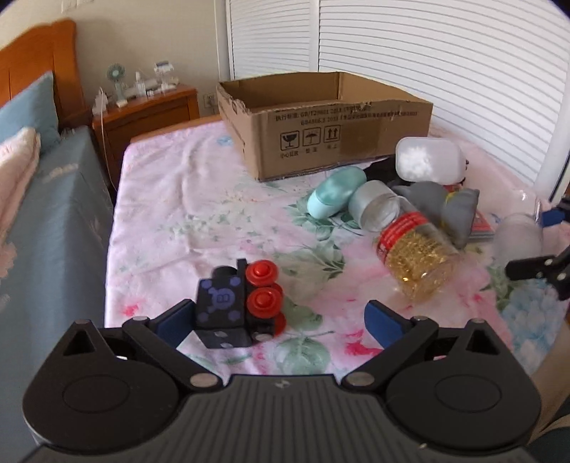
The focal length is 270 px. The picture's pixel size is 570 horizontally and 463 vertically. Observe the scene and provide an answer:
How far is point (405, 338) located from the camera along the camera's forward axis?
7.7 centimetres

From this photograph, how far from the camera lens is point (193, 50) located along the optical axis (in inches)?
45.62

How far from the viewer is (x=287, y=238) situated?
0.216 meters

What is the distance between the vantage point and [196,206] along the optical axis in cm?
25.0

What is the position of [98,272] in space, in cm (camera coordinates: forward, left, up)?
(44.3, 37.0, -6.8)

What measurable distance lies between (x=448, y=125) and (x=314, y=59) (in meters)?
0.518

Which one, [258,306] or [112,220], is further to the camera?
[112,220]

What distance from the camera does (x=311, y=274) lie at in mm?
189

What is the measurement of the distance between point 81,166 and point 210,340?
75.4 cm

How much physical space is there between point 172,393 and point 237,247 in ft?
0.528

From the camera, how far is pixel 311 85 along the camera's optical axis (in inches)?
17.75

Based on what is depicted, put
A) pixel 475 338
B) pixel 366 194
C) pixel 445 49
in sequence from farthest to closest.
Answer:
1. pixel 445 49
2. pixel 366 194
3. pixel 475 338

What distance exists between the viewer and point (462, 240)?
0.581 ft

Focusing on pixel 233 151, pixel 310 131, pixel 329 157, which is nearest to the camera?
pixel 310 131

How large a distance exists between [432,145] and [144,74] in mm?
1473

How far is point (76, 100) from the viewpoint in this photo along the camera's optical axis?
0.803 metres

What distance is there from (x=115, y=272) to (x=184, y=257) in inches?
2.60

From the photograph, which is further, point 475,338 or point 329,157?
point 329,157

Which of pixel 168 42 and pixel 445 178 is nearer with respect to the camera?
pixel 445 178

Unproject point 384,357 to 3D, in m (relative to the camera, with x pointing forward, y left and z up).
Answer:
(0.068, -0.030, -0.035)

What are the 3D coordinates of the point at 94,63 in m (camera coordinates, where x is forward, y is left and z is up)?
(0.859, 0.946, 0.889)

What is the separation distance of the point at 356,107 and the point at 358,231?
13.8 centimetres

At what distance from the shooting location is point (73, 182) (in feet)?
1.657
